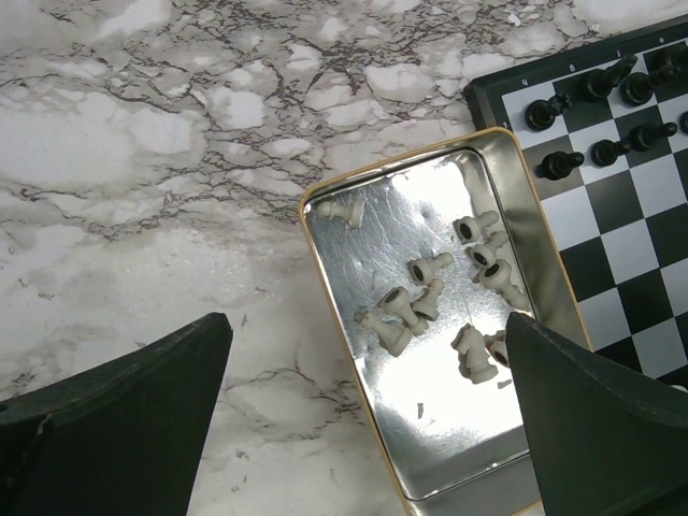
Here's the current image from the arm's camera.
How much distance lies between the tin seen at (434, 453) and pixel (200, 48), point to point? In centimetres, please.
Just about 26.4 cm.
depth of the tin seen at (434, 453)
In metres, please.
About 0.269 m from the camera.
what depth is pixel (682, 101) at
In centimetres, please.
Pixel (682, 101) sits about 26.5 cm away.
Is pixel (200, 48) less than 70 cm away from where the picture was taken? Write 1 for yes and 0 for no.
1
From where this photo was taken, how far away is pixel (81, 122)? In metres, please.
About 0.258 m from the camera.
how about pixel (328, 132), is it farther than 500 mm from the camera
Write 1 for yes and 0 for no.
0
